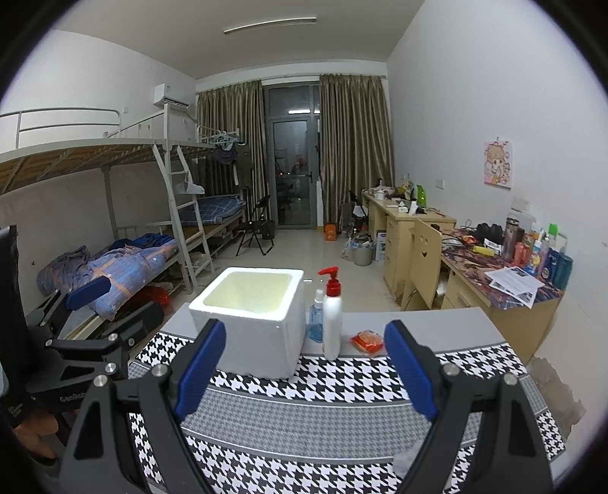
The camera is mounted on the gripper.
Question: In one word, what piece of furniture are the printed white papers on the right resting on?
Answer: Desk

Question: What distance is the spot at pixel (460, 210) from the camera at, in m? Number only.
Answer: 1.57

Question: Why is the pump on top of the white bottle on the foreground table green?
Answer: The pump on top of the white bottle is red, not green.

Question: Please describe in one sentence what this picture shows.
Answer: The picture shows a dormitory-style room with bunk beds on the left, desks along the right wall, and a table in the foreground holding several items, with black and blue gripper parts in view.

